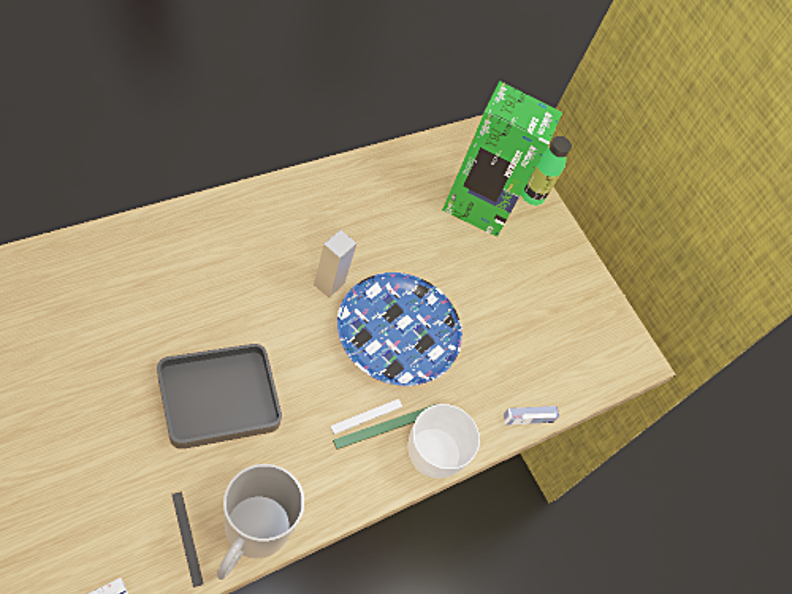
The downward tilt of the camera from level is 58 degrees.
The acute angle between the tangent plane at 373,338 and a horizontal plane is 0 degrees.
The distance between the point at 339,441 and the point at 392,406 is 3.4 inches.
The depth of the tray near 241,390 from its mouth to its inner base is 0.7 inches.
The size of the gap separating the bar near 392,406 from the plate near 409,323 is 0.7 inches.
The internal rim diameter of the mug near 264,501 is 3.2 inches.
